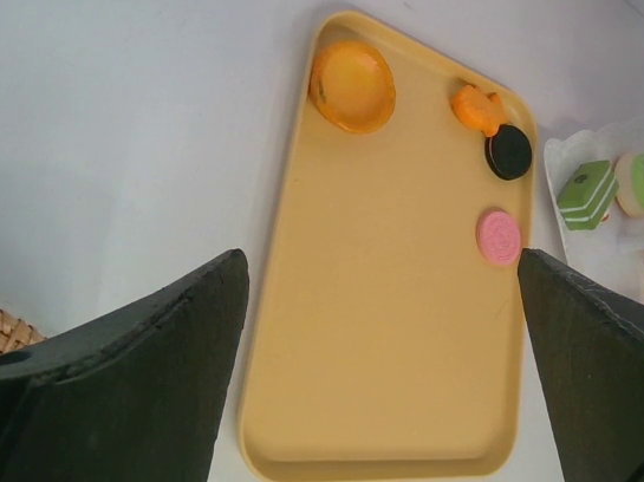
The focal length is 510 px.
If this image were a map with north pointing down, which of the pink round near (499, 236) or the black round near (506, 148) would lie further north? the pink round
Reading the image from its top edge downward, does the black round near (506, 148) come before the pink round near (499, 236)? yes
